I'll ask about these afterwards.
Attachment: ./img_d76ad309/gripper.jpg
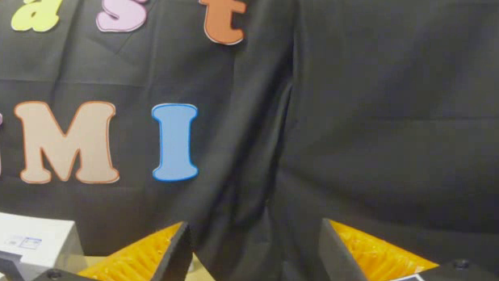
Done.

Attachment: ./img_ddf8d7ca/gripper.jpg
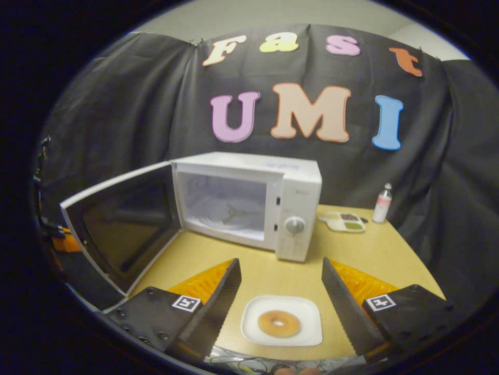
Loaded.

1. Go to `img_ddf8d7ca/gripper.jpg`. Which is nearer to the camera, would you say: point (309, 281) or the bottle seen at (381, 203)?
Point (309, 281)
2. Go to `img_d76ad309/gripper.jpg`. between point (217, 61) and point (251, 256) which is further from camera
Point (251, 256)
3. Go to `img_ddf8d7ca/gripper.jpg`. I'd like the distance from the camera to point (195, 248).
17.2 inches
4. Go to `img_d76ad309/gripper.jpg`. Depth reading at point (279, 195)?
44.5 inches
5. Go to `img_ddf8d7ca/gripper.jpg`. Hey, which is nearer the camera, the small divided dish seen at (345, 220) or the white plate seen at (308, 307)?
The white plate
